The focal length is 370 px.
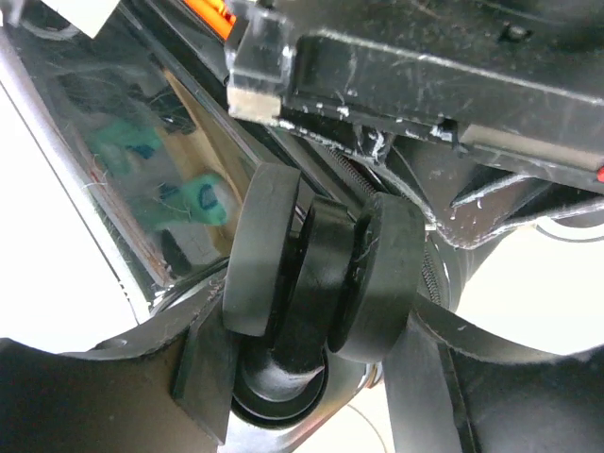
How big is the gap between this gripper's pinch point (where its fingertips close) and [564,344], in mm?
250

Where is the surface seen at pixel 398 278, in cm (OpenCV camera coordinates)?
(2.4, 1.4, 9.8)

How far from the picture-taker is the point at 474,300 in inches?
12.70

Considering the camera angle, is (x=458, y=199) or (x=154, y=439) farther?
(x=458, y=199)

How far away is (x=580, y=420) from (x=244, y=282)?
0.08 meters

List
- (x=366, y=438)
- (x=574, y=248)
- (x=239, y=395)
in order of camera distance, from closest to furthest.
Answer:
(x=239, y=395)
(x=574, y=248)
(x=366, y=438)

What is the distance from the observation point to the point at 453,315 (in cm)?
9.2

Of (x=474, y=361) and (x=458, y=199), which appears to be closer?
(x=474, y=361)

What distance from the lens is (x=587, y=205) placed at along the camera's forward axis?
10.1cm

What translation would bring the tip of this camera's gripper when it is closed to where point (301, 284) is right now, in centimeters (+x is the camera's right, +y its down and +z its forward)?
(-0.2, -0.2, -4.1)

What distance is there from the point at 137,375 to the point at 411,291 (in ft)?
0.22

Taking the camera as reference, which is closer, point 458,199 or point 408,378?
point 408,378

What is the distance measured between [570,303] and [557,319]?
0.72 inches

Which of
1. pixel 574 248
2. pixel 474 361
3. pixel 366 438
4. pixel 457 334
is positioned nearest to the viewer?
pixel 474 361

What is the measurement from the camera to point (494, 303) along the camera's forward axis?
310mm

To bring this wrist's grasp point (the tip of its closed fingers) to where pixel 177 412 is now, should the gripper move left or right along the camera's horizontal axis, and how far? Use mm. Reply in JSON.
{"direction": "left", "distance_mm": 27}

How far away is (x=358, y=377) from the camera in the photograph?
183 millimetres

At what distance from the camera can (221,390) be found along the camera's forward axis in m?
0.10

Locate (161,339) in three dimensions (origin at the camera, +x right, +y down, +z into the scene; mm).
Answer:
(-30, 23, 77)

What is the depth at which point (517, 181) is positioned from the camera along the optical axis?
113 mm

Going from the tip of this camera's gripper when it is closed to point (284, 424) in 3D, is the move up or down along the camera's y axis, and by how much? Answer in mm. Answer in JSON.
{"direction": "down", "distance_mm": 64}

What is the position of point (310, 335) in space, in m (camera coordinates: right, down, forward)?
(0.001, 0.033, 0.113)

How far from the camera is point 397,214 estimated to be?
0.10m

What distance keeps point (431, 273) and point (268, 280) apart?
0.372ft

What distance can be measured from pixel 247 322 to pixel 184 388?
3.0 centimetres

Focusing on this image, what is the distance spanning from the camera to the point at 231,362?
4.61 inches

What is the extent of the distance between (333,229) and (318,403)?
0.303 ft
